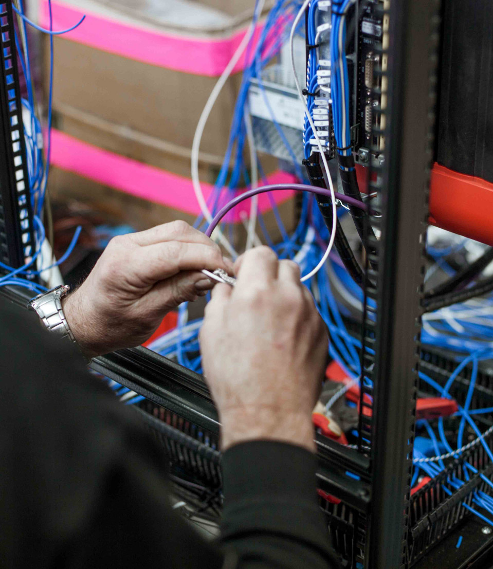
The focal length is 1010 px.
Give your best guess for how wide the black cable seen at (328, 221) is. [meters] -> ~0.02 meters
The red tool seen at (421, 402) vs the black cable seen at (328, 221), which is nearer the lens? -> the black cable
What's the end-to-end length of the red tool seen at (421, 402) (meters)? -> ~0.24 meters
